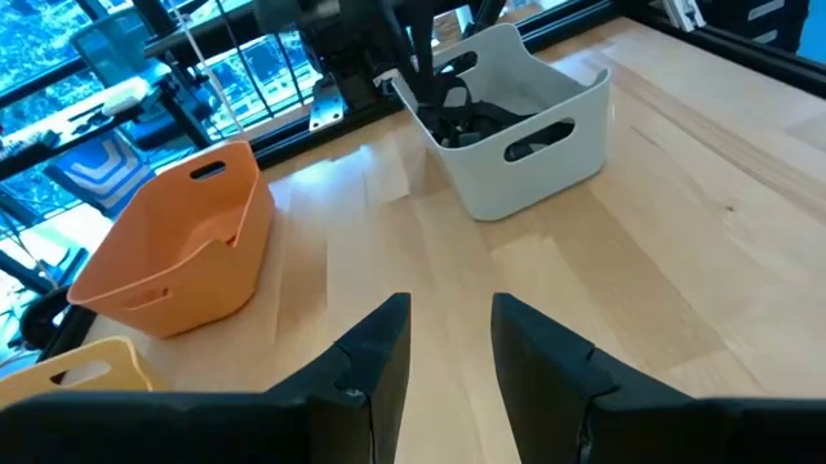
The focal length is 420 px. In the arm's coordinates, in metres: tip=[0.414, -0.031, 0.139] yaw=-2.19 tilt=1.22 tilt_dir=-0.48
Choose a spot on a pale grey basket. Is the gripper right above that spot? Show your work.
Pale grey basket: at (500, 186)
Where the gripper would land: below the image
Error right in the image ≈ 0.016 m
Error up in the image ≈ 0.202 m
Image right, in the arm's axes = (cos(yaw), sin(yaw)) = (cos(-2.19), sin(-2.19)) = (-0.580, -0.814)
Image up, in the arm's axes = (-sin(yaw), cos(yaw)) = (0.814, -0.580)
Move = error right × image right + error up × image up = 0.016 × (-0.580, -0.814) + 0.202 × (0.814, -0.580) = (0.155, -0.130) m
New position = tip + move = (0.414, -0.031) + (0.155, -0.130) = (0.569, -0.161) m
Length of the move = √(0.155² + (-0.130)²) = 0.202 m
Lined up (within 0.02 m)? 0.202 ≥ 0.02, so no
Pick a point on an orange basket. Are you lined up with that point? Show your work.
Orange basket: at (168, 277)
Where the gripper would land: below the image
Error right in the image ≈ -0.248 m
Error up in the image ≈ 0.153 m
Image right, in the arm's axes = (cos(yaw), sin(yaw)) = (cos(-2.19), sin(-2.19)) = (-0.580, -0.814)
Image up, in the arm's axes = (-sin(yaw), cos(yaw)) = (0.814, -0.580)
Move = error right × image right + error up × image up = -0.248 × (-0.580, -0.814) + 0.153 × (0.814, -0.580) = (0.268, 0.113) m
New position = tip + move = (0.414, -0.031) + (0.268, 0.113) = (0.682, 0.082) m
Length of the move = √(0.268² + 0.113²) = 0.291 m
Lined up (within 0.02 m)? 0.291 ≥ 0.02, so no
